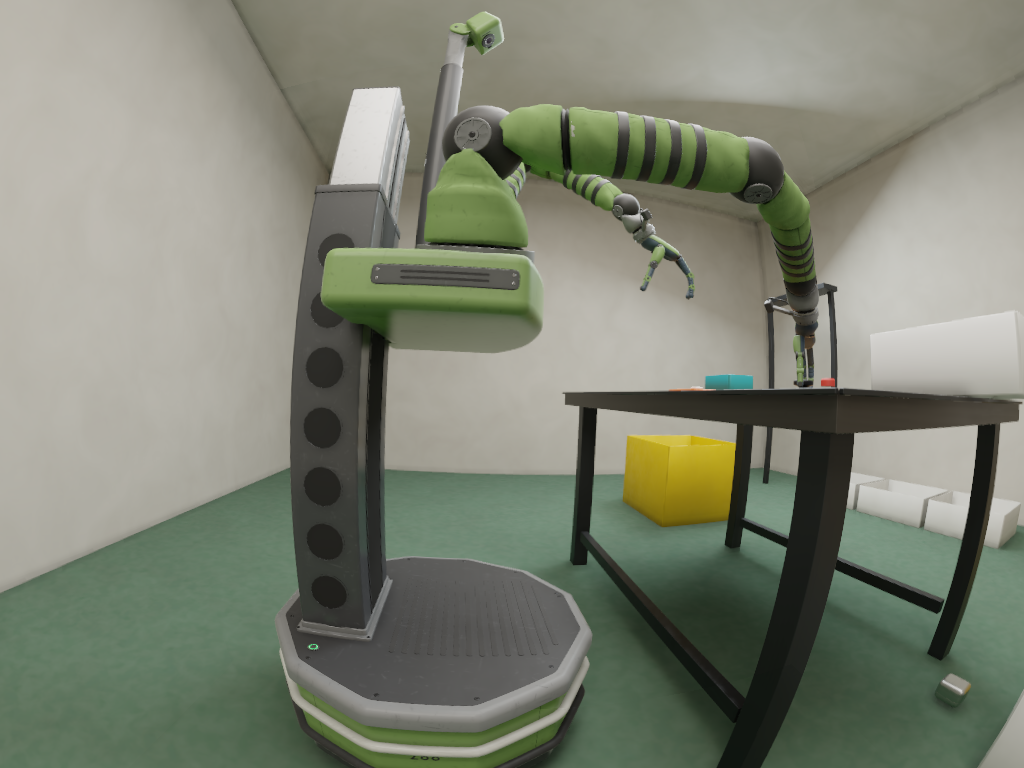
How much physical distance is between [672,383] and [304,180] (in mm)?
3845

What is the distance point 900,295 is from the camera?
84.63 inches

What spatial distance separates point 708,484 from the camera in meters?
2.122

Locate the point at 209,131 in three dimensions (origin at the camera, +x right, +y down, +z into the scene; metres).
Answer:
(-1.629, -1.360, 1.514)

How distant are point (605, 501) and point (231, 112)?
345.4cm

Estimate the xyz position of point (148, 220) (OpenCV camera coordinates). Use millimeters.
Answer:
(-1626, -731, 1243)

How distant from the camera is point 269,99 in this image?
2021 millimetres

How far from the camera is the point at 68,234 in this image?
78.9cm

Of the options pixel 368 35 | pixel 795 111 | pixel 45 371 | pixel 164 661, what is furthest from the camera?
pixel 795 111

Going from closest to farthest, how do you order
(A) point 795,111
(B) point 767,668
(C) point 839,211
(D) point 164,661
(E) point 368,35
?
1. (B) point 767,668
2. (D) point 164,661
3. (E) point 368,35
4. (A) point 795,111
5. (C) point 839,211

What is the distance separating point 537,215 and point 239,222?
8.538 ft

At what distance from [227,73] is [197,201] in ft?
2.638

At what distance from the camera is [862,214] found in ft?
8.004

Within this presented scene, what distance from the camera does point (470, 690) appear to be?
0.495 meters

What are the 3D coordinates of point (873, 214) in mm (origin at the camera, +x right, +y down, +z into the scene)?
(3018, -1415, 2315)

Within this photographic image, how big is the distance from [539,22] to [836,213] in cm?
304.4

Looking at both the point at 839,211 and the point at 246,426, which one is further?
the point at 839,211

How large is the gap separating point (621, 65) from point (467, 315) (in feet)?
8.381

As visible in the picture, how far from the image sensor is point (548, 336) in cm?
367.7

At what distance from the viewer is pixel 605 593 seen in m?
1.332

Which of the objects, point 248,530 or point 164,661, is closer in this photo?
point 164,661

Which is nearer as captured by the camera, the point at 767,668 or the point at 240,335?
the point at 767,668

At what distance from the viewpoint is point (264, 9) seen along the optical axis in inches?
53.01
